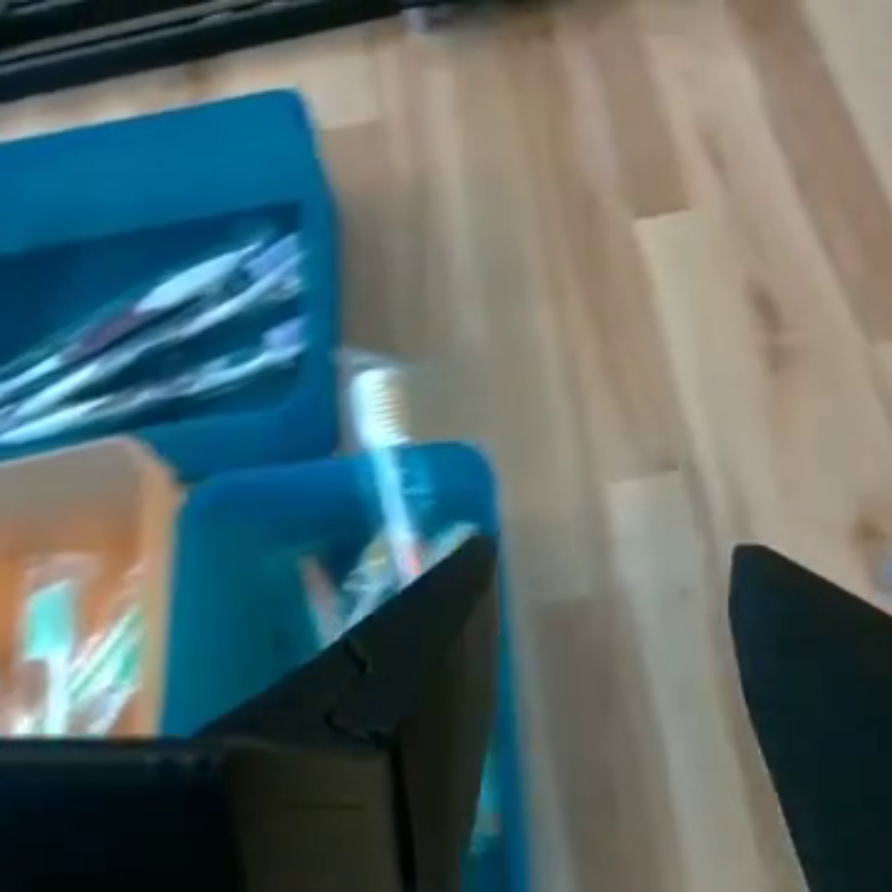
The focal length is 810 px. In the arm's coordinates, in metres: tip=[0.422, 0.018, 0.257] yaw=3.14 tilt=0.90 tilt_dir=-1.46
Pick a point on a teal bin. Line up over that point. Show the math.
Teal bin: at (268, 516)
Spot straight below the gripper: (662, 816)
Error right in the picture ≈ -0.155 m
Error up in the picture ≈ 0.114 m
Picture right, in the arm's axes = (cos(yaw), sin(yaw)) = (cos(3.14), sin(3.14)) = (-1.000, 0.002)
Picture up, in the arm's axes = (-sin(yaw), cos(yaw)) = (-0.002, -1.000)
Move = error right * picture right + error up * picture up = -0.155 * (-1.000, 0.002) + 0.114 * (-0.002, -1.000) = (0.155, -0.114) m
New position = tip + move = (0.422, 0.018) + (0.155, -0.114) = (0.577, -0.096) m
Distance to move = sqrt(0.155^2 + (-0.114)^2) = 0.192 m
Lined up before the move (within 0.02 m)? 0.192 >= 0.02, so no
